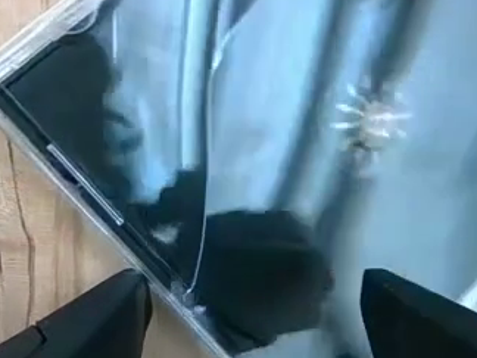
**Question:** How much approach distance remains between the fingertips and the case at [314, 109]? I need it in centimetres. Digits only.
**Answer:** 2.9

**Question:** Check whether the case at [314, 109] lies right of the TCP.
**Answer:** yes

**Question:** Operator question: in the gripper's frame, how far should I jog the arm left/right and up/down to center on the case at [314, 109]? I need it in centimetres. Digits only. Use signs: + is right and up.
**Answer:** (1.4, 3.7)

